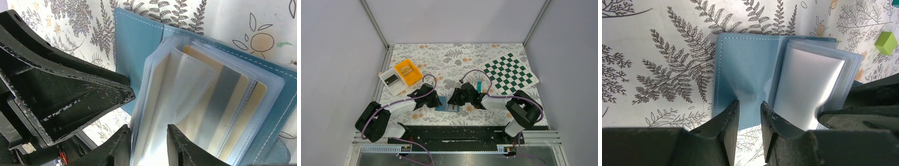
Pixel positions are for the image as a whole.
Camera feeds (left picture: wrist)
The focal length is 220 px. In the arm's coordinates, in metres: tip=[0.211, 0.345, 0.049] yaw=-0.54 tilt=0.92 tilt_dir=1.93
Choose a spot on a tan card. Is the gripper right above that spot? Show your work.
Tan card: at (249, 107)
Spot straight below the gripper: (148, 128)
Error right in the picture ≈ 0.053 m
Error up in the picture ≈ 0.021 m
Picture right, in the arm's axes = (cos(yaw), sin(yaw)) = (cos(-0.54), sin(-0.54)) = (0.858, -0.514)
Picture up, in the arm's axes = (-sin(yaw), cos(yaw)) = (0.514, 0.858)
Move = error right * picture right + error up * picture up = 0.053 * (0.858, -0.514) + 0.021 * (0.514, 0.858) = (0.056, -0.009) m
Target = tip + move = (0.211, 0.345) + (0.056, -0.009) = (0.267, 0.336) m
Distance to move = sqrt(0.056^2 + (-0.009)^2) = 0.057 m
Lined up (within 0.02 m)? 0.057 >= 0.02, so no
